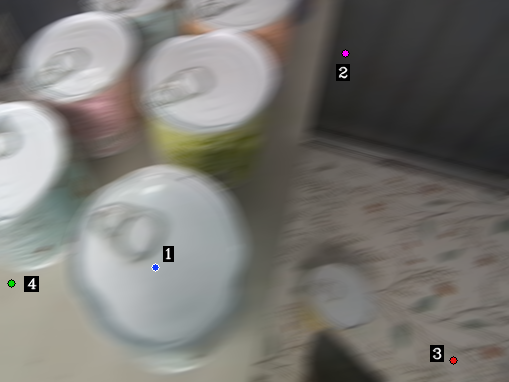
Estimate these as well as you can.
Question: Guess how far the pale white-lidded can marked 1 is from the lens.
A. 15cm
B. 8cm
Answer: A

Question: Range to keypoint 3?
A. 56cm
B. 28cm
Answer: A

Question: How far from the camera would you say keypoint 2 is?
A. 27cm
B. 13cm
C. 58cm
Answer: C

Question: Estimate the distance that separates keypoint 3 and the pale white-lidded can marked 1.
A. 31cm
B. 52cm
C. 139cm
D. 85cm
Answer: B

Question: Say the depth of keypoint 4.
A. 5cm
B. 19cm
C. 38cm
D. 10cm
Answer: B

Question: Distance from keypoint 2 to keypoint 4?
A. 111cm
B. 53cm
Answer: B

